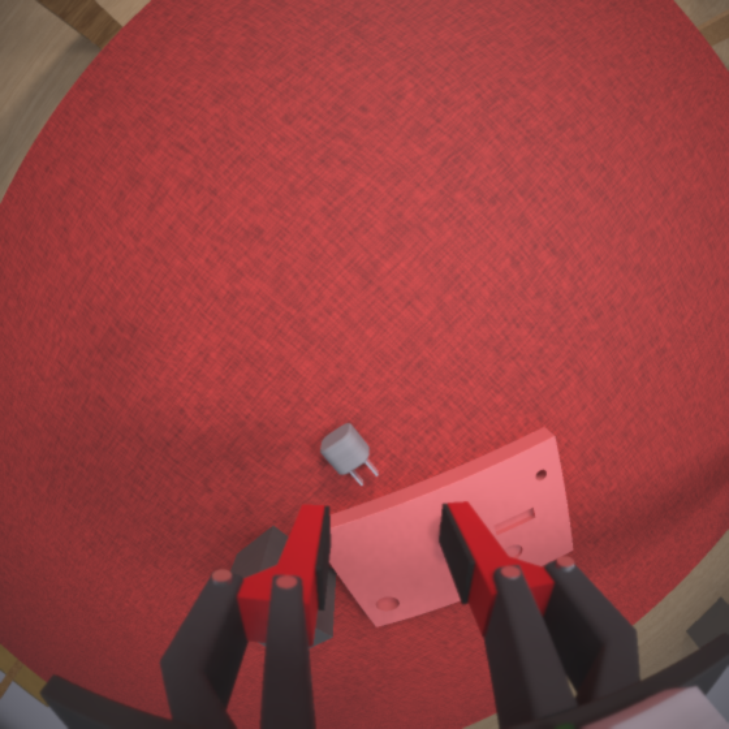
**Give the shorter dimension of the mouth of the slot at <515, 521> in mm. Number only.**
12

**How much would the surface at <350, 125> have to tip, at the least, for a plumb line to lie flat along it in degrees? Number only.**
90

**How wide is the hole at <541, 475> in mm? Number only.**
10

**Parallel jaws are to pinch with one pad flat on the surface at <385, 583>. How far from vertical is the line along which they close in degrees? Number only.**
0

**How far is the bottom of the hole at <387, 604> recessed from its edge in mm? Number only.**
9

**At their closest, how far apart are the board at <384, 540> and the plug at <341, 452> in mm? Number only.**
24

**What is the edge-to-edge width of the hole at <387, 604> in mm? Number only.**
20

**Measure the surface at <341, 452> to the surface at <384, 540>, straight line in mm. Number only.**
85

